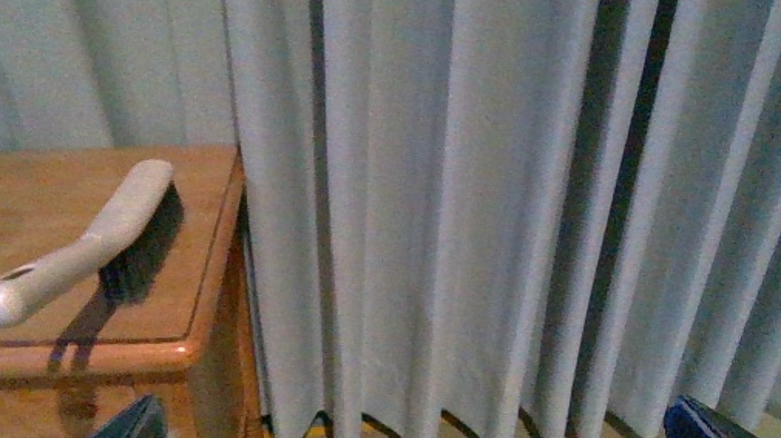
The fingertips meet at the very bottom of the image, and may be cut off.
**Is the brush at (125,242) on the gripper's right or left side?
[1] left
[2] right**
[1] left

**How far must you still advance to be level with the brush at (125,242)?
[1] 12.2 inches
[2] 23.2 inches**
[1] 12.2 inches

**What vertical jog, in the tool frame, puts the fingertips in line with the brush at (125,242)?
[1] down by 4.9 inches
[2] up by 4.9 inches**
[1] down by 4.9 inches

